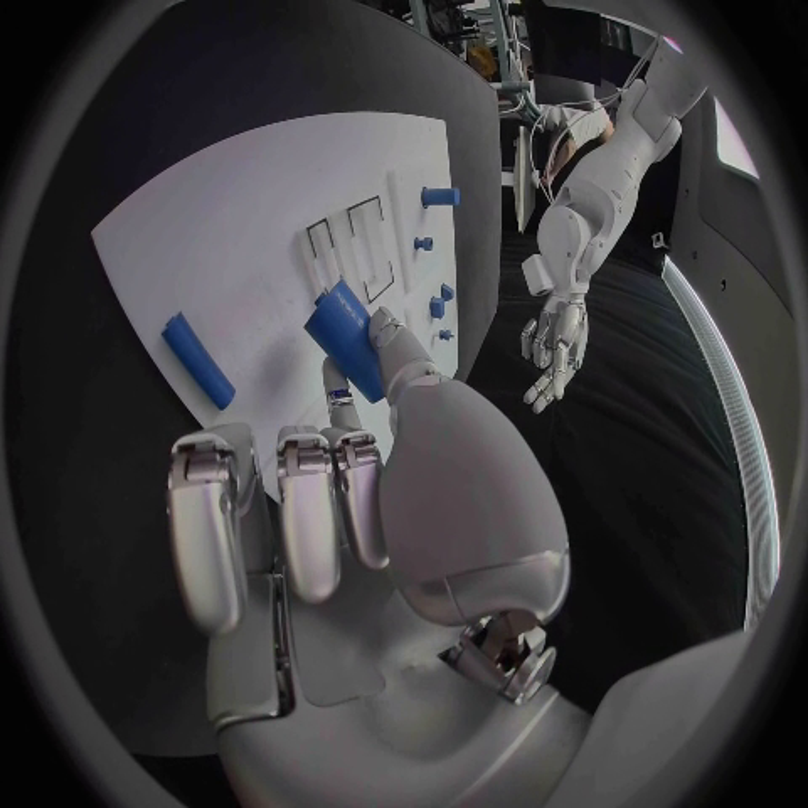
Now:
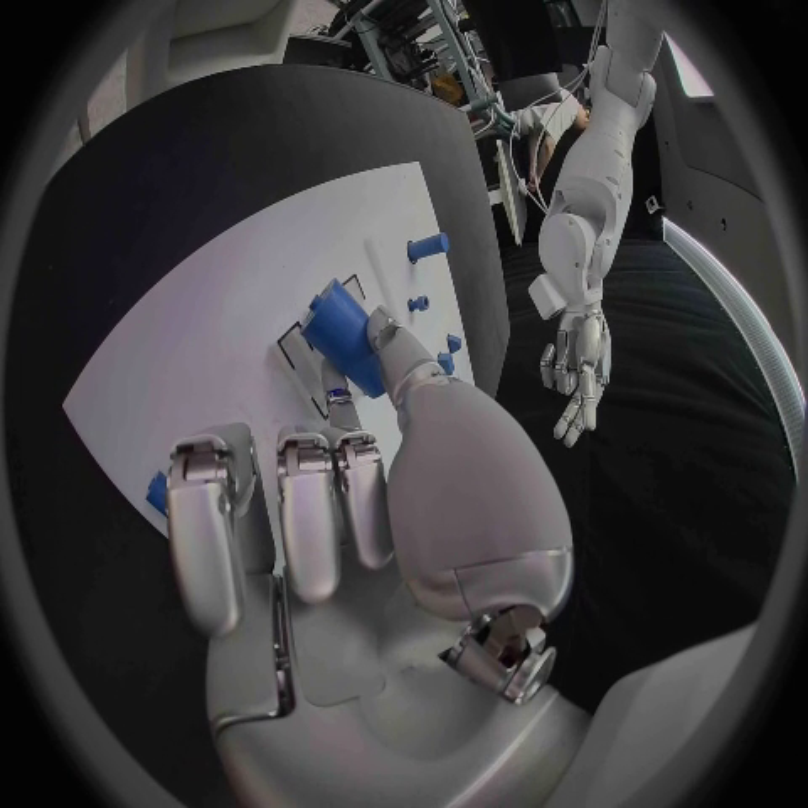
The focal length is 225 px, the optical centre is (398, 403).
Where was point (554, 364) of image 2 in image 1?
[534, 337]
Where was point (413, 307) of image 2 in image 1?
[418, 245]
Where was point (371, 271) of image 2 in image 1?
[388, 203]
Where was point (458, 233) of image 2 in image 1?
[467, 197]
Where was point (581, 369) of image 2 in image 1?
[557, 346]
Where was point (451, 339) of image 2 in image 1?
[445, 288]
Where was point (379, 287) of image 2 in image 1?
[393, 220]
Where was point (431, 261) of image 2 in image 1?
[440, 211]
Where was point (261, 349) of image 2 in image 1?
[287, 234]
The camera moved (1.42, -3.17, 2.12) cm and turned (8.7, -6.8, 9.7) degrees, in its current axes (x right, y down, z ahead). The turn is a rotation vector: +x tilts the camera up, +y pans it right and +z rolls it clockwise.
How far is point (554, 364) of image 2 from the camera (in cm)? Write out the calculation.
In image 1: (534, 337)
Lens distortion: too large to triangulate
Depth: about 29.4 cm
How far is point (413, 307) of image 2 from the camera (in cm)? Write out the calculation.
In image 1: (418, 245)
Lens distortion: too large to triangulate
Depth: about 23.1 cm
